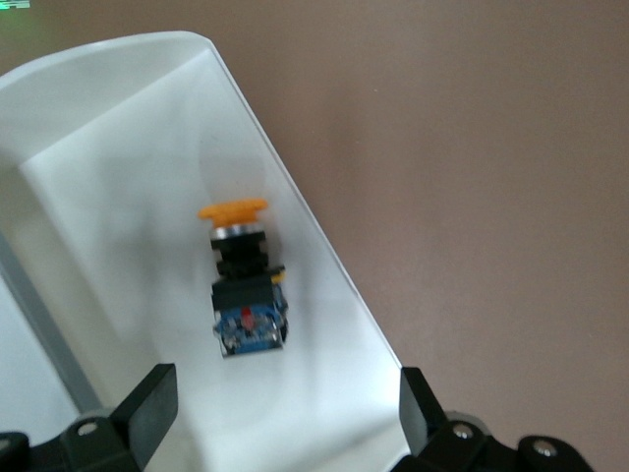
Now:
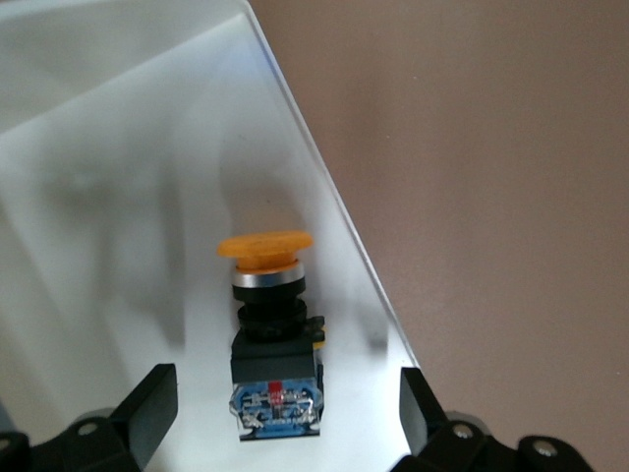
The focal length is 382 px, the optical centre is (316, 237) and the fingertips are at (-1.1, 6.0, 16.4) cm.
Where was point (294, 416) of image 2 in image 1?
[261, 334]
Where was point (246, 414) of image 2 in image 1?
[226, 336]
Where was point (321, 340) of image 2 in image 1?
[277, 275]
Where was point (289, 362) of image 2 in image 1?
[254, 292]
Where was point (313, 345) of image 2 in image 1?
[271, 278]
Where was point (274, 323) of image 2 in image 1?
[240, 263]
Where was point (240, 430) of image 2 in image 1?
[222, 349]
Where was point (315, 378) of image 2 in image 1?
[275, 303]
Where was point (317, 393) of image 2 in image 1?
[278, 315]
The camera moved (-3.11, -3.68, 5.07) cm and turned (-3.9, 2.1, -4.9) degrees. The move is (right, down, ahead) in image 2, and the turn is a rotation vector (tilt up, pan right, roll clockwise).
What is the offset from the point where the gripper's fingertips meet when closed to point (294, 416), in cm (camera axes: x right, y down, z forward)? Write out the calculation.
Same point in image 1: (261, 334)
Lens distortion: small
Corrected for the turn = (261, 334) rotated by (3.9, -2.1, 4.9) degrees = (241, 302)
Disparity in y = 302 - 416 = -114 px
Pixels from centre = 302 - 237 = 65 px
Depth = (focal length × move down - pixels from centre × move ahead) / disparity = (382 × (-3.68) - 65 × 5.07) / (-114) = (-1405.76 - 329.55) / (-114) = -1735.31 / (-114) = 15.2 cm
Right of the camera = (x - centre x) × depth / focal length = (294 - 316) × 15.2 / 382 = -0.9 cm
Down from the camera = (y - centre y) × depth / focal length = (416 - 237) × 15.2 / 382 = 7.1 cm
From the fingertips = (right, down, depth) - fingertips = (-0.9, 7.1, 15.2) - (-1.1, 6.0, 16.4) = (0.2, 1.1, -1.2) cm
Between the fingers? maybe
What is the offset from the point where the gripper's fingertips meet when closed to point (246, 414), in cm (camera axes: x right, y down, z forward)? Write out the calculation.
Same point in image 1: (226, 336)
Lens distortion: small
Corrected for the turn = (226, 336) rotated by (3.9, -2.1, 4.9) degrees = (206, 301)
Disparity in y = 301 - 414 = -113 px
Pixels from centre = 301 - 237 = 64 px
Depth = (focal length × move down - pixels from centre × move ahead) / disparity = (382 × (-3.68) - 64 × 5.07) / (-113) = (-1405.76 - 324.48) / (-113) = -1730.24 / (-113) = 15.3 cm
Right of the camera = (x - centre x) × depth / focal length = (246 - 316) × 15.3 / 382 = -2.8 cm
Down from the camera = (y - centre y) × depth / focal length = (414 - 237) × 15.3 / 382 = 7.1 cm
From the fingertips = (right, down, depth) - fingertips = (-2.8, 7.1, 15.3) - (-1.1, 6.0, 16.4) = (-1.7, 1.1, -1.1) cm
Between the fingers? maybe
